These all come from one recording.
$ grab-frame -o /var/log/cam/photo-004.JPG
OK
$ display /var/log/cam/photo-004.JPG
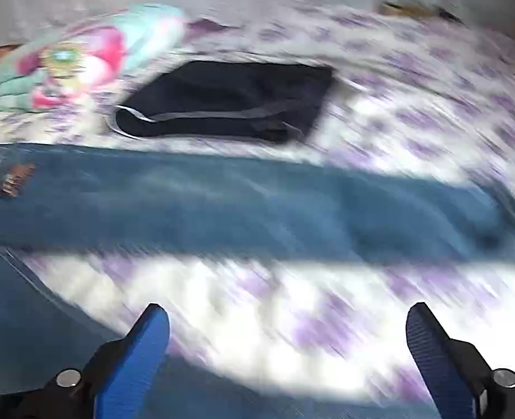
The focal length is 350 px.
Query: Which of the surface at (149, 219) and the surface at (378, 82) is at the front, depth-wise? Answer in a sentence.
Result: The surface at (149, 219) is closest.
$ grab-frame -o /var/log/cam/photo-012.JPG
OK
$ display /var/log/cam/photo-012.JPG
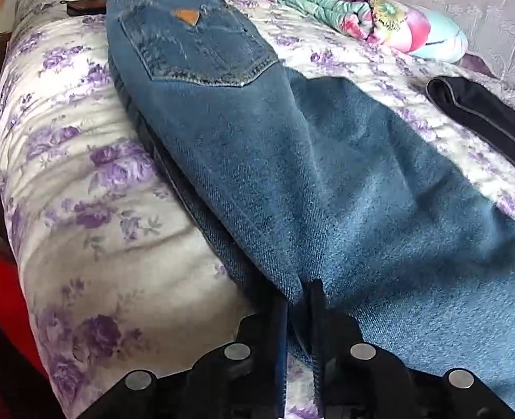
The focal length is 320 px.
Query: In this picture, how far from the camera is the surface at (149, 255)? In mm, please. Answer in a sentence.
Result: The depth is 125 mm.
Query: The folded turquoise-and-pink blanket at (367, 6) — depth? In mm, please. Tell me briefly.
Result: About 504 mm.
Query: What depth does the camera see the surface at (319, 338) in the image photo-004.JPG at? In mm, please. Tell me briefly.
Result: 192 mm.
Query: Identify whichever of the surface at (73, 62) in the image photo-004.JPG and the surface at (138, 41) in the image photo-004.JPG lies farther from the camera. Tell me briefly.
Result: The surface at (138, 41) in the image photo-004.JPG, by depth.
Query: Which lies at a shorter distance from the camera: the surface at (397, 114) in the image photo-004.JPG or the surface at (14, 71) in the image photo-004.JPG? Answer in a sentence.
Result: The surface at (397, 114) in the image photo-004.JPG is nearer the lens.
